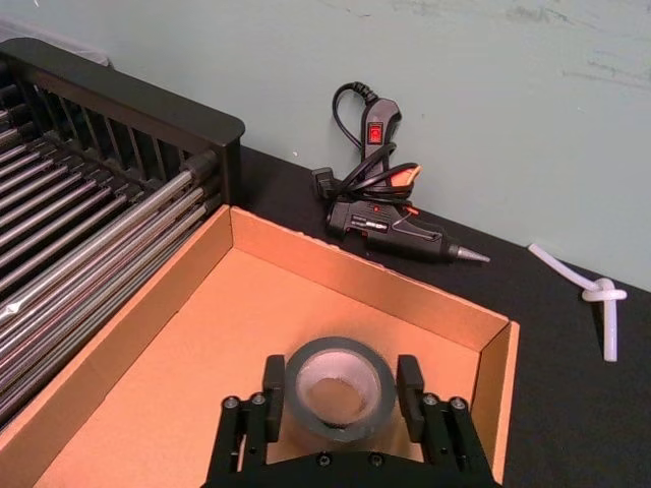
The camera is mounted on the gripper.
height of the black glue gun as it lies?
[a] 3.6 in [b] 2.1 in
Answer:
a
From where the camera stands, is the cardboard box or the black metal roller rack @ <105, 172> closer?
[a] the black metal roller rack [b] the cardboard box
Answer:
b
